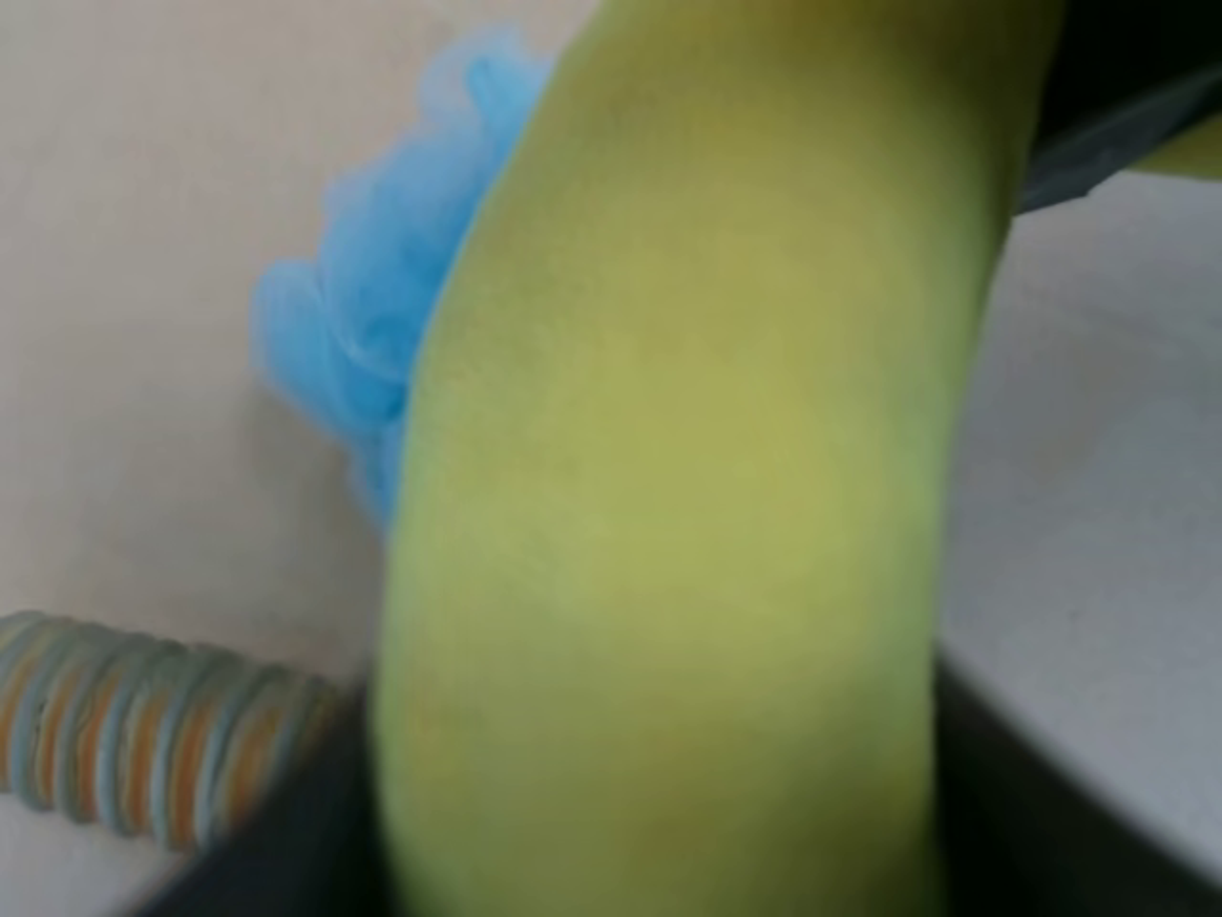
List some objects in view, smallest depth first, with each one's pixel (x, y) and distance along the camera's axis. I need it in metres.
blue mesh bath sponge: [337, 333], 0.296 m
gray orange ribbed tube: [170, 742], 0.360 m

